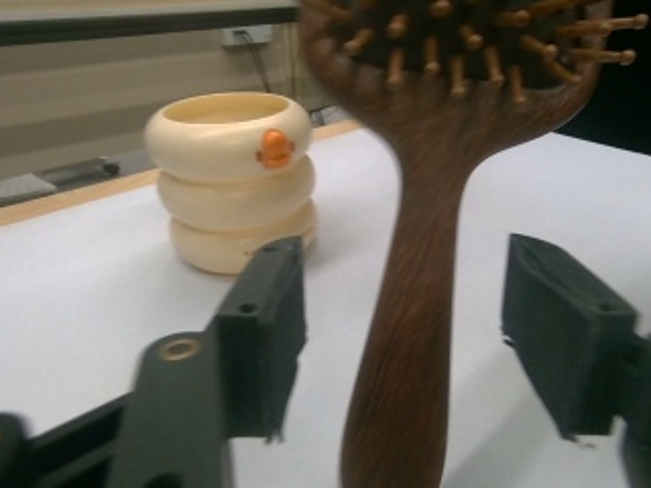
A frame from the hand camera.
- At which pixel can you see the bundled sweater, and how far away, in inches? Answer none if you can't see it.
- none
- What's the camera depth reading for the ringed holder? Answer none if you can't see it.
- 10.4 in.
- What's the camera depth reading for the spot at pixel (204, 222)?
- 10.9 in.
